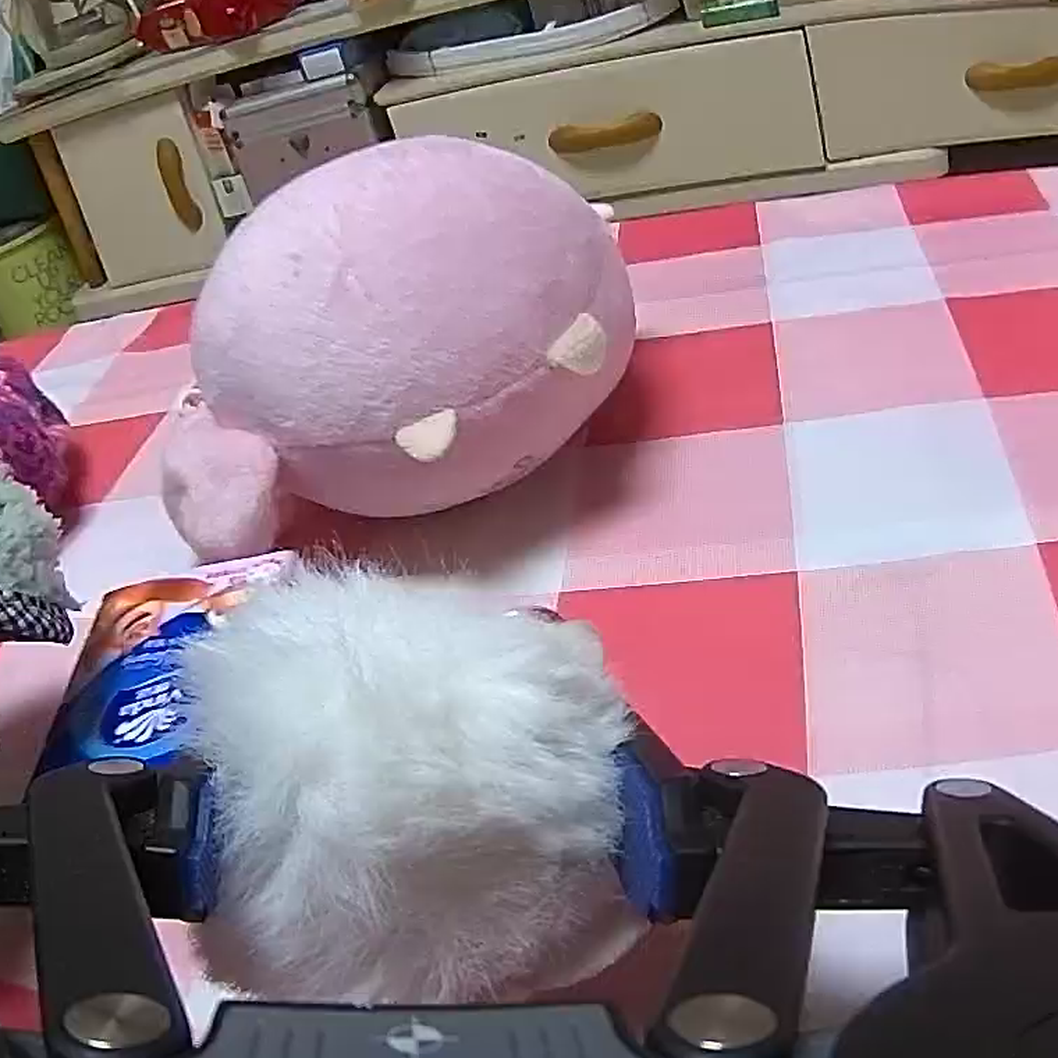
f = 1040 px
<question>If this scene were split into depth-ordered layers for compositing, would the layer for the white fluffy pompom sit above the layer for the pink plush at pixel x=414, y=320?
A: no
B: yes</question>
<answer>B: yes</answer>
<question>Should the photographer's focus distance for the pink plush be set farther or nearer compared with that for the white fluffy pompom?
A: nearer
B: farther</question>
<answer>B: farther</answer>
